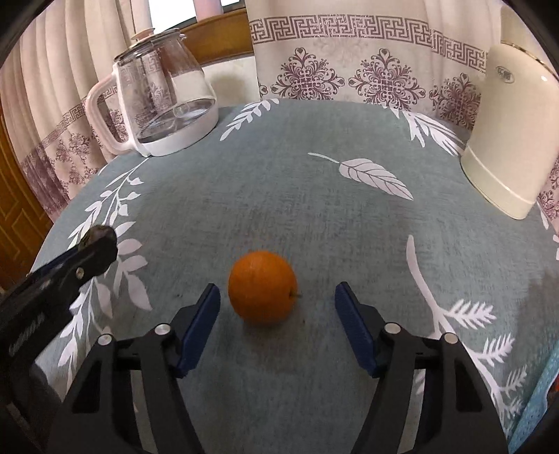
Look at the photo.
At what distance from the camera does the dark fruit near (x=98, y=231) appear? (Unit: centimeters) Leave out the unit.
11.0
is the orange near (x=262, y=287) further away than 5.7 centimeters from cam
Yes.
Depth estimate for point (x=308, y=242), please. (Unit: centimeters) Leave out the unit.
14.6
If I'm looking through this camera, how far away is point (x=421, y=110)? (Unit: centimeters) Leave out the unit.
28.8
Between the dark fruit near (x=98, y=231) and the orange near (x=262, y=287), how far is it? (Unit: centimeters) Leave out the unit.
11.9
I'm checking: point (x=235, y=245) further than 6.8 centimeters from the camera?
Yes.
Where along the depth axis is point (x=124, y=216), counting from the camera? (Unit: centimeters) Leave out the unit.
19.7
Could you estimate how far point (x=159, y=257) is from the camera? (Unit: centimeters) Leave out the unit.
15.6
